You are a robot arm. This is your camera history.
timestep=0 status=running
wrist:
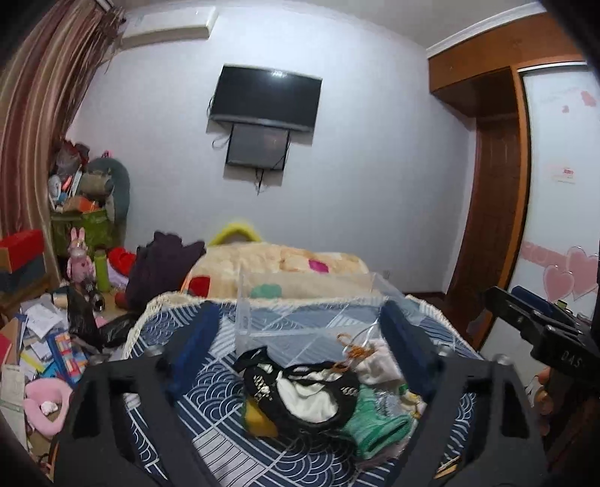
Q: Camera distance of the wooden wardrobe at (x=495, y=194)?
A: roughly 61.0 in
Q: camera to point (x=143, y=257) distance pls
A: roughly 27.8 in
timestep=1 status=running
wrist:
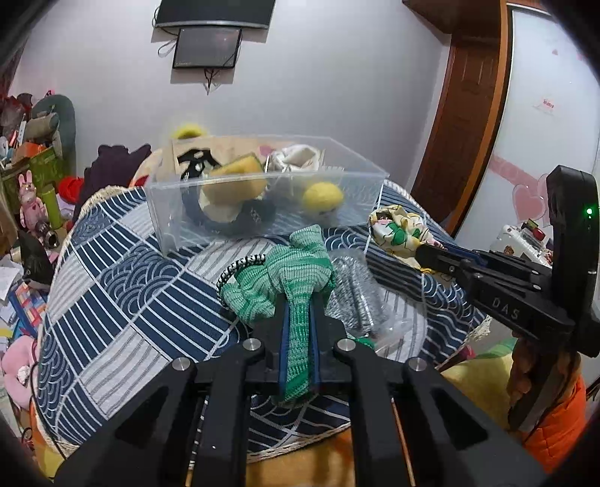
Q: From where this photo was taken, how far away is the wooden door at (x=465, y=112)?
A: roughly 56.6 in
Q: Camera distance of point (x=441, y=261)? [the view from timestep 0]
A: roughly 81.9 in
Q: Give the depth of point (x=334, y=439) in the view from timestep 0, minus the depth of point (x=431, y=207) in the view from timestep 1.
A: -73.3 in
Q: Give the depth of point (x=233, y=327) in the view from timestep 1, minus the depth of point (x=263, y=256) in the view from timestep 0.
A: -27.2 in
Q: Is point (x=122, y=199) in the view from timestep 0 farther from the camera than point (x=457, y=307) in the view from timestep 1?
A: yes
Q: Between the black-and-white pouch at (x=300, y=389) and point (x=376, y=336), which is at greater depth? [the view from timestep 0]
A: point (x=376, y=336)
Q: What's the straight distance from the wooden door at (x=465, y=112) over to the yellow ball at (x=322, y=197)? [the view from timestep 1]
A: roughly 87.1 in
